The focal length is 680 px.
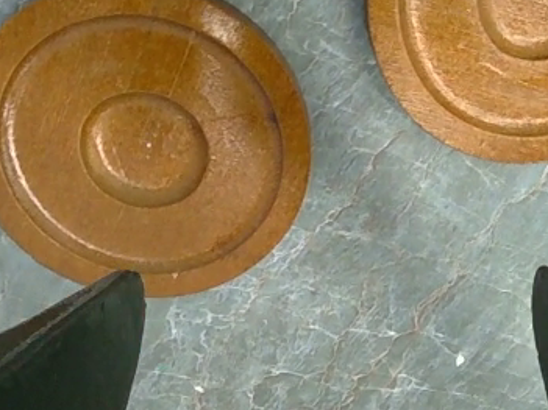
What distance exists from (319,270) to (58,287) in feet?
0.315

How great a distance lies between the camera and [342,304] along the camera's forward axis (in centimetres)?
25.9

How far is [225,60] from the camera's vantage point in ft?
0.677

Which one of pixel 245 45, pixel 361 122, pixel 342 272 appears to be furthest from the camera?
pixel 342 272

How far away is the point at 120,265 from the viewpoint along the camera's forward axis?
241mm

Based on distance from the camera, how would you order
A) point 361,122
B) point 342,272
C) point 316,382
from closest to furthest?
point 361,122 < point 342,272 < point 316,382

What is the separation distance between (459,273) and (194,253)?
0.326ft

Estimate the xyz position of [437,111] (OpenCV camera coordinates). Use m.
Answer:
(0.053, -0.030, 0.212)

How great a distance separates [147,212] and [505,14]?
0.133 metres

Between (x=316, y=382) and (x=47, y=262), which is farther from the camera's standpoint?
(x=316, y=382)

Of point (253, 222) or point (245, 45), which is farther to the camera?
point (253, 222)

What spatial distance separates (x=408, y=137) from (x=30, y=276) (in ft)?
0.476

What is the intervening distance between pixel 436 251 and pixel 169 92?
0.112 m

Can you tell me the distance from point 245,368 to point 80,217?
9.1cm

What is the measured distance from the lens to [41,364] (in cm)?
10.3

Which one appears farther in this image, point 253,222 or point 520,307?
point 520,307

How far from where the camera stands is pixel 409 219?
24.2 centimetres

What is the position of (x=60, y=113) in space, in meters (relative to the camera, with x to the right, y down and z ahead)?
(-0.066, -0.029, 0.218)

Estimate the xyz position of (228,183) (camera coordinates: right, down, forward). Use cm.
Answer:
(-1.4, -0.7, 22.7)

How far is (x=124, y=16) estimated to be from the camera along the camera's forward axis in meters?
0.201

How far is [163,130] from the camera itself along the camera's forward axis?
0.223 meters

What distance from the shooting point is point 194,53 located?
8.13 inches

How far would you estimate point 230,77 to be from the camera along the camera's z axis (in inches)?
8.25
